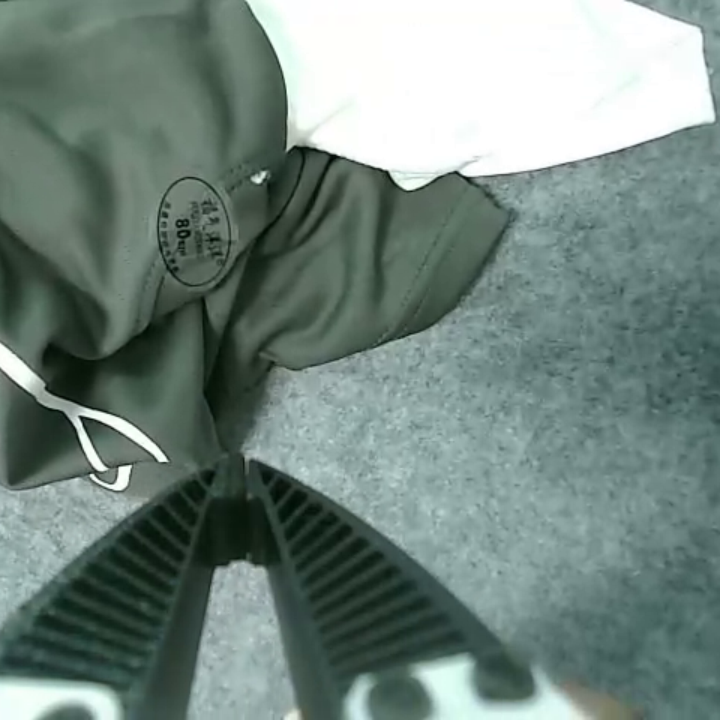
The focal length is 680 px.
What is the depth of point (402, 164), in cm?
22.6
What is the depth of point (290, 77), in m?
0.205
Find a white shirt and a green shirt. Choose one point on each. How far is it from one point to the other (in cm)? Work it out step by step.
White shirt: at (467, 74), depth ≈ 21.3 cm
Green shirt: at (30, 225), depth ≈ 19.3 cm
Offset across the image ≈ 13.9 cm
Depth offset = 21.3 - 19.3 = 2.0 cm
Distance = √(offset across the image² + depth offset²) = √(13.9² + 2.0²) = 14.0 cm
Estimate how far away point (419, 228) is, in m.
0.229
